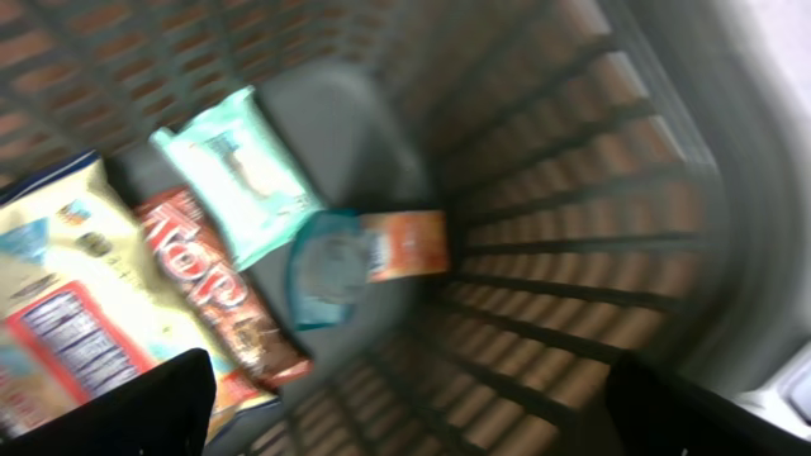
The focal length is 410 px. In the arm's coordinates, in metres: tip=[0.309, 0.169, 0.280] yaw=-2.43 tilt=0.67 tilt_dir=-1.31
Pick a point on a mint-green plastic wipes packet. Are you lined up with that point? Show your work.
Mint-green plastic wipes packet: at (226, 152)
Spot straight below the gripper: (301, 309)
Offset right in the image ≈ -0.063 m
Offset up in the image ≈ 0.117 m
Image right, in the arm's axes = (cos(yaw), sin(yaw)) = (cos(-2.43), sin(-2.43)) = (-0.757, -0.653)
Image up, in the arm's axes = (-sin(yaw), cos(yaw)) = (0.653, -0.757)
Move = offset right · image right + offset up · image up = -0.063 · (-0.757, -0.653) + 0.117 · (0.653, -0.757) = (0.124, -0.047) m
New position = tip + move = (0.309, 0.169) + (0.124, -0.047) = (0.433, 0.122) m
Distance to move = √(0.124² + (-0.047)²) = 0.133 m
Lined up (within 0.02 m)? 0.133 ≥ 0.02, so no
